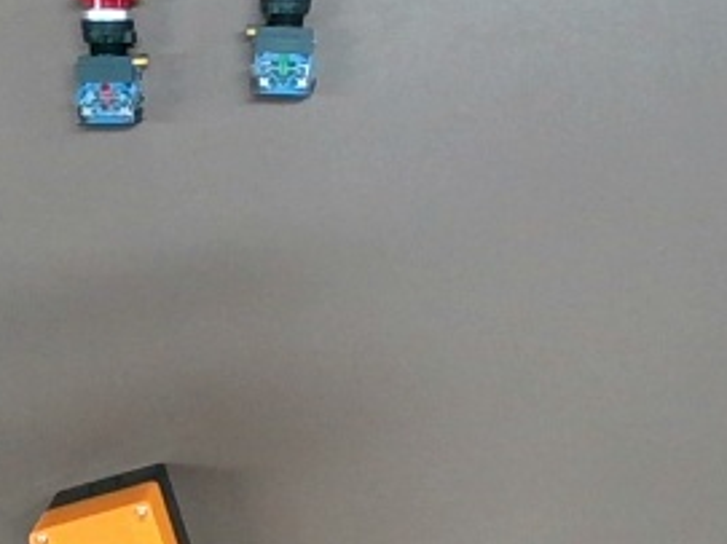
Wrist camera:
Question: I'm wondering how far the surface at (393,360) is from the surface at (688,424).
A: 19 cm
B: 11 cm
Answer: A

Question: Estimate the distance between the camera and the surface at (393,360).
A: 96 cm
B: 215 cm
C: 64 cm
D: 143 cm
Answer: C

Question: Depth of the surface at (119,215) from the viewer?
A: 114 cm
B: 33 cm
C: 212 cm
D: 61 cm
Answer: D

